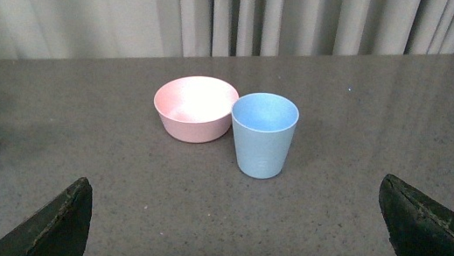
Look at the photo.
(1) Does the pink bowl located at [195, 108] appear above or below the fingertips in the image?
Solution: Above.
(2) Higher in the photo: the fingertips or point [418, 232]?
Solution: The fingertips.
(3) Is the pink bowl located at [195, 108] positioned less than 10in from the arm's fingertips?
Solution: Nope.
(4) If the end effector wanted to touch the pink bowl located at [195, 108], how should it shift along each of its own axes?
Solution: Left by 1.0in, down by 8.1in, forward by 15.6in.
